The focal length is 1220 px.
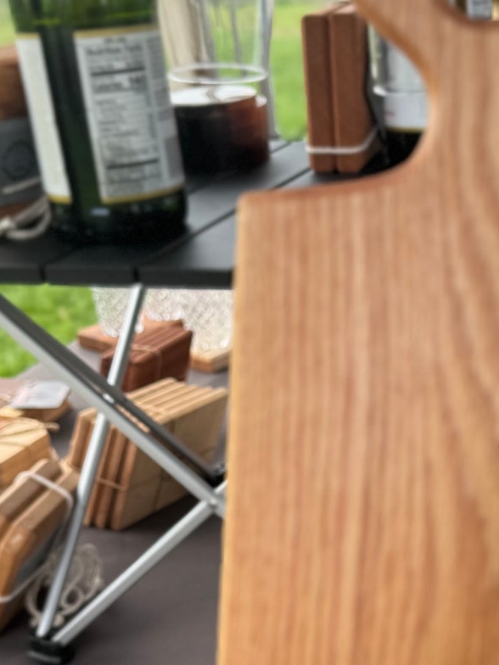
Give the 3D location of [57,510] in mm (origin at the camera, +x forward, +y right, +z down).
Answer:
(1275, -198, 184)

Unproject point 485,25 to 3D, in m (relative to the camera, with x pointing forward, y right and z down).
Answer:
(0.50, 0.09, -0.12)

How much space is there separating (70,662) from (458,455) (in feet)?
2.37

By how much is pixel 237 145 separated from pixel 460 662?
78cm

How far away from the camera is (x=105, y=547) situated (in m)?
1.36

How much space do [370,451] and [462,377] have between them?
2.0 inches

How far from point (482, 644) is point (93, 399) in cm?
75

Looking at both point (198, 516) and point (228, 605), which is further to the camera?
point (198, 516)

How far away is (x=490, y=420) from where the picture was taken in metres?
0.49

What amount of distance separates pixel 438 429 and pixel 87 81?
475 mm

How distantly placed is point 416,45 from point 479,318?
11 cm

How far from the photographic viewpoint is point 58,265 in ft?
3.20

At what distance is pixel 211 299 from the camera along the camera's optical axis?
1850 millimetres

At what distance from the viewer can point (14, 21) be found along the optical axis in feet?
3.27

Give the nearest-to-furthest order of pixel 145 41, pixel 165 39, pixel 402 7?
1. pixel 402 7
2. pixel 145 41
3. pixel 165 39

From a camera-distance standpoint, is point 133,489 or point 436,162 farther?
point 133,489

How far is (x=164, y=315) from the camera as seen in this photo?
6.14 ft

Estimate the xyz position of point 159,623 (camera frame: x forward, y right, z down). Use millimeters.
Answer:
(1188, -89, 286)

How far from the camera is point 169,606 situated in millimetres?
1226

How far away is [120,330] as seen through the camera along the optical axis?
145 centimetres

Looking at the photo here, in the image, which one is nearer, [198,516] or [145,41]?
[145,41]

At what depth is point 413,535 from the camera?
0.50 meters

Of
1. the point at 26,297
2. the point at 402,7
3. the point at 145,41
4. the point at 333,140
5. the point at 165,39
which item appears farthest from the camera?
the point at 26,297
